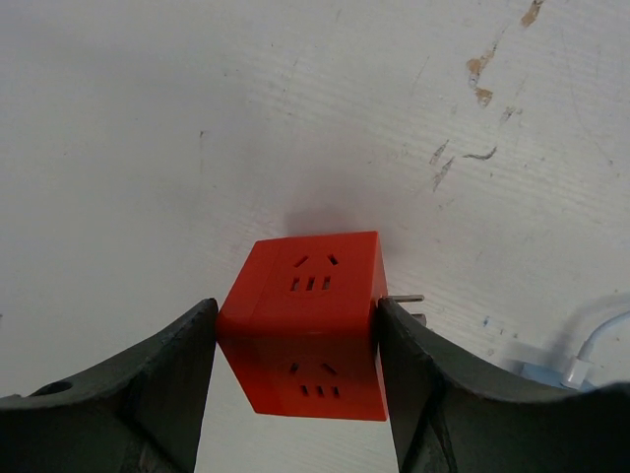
- depth of the surface at <198, 257>
- 8.7 inches.
- From where this photo was taken, how far away is the surface at <449, 273>?
- 8.1 inches.
- From this vantage point, how far off is the surface at <565, 320>?
- 8.1 inches.
- From the camera, how far is the surface at <531, 366>?
- 8.4 inches.
